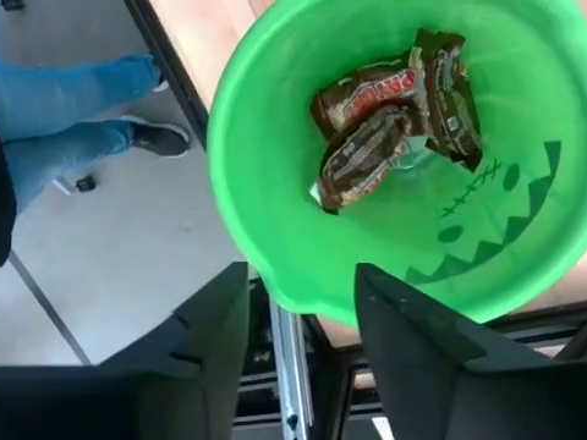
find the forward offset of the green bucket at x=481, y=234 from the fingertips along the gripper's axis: about 10.2 cm
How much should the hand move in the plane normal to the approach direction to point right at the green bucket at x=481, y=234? right: 10.1 cm, down: 2.8 cm
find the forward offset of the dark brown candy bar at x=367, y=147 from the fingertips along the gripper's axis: about 16.6 cm
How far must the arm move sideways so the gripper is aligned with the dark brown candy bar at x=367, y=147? right: 5.0 cm
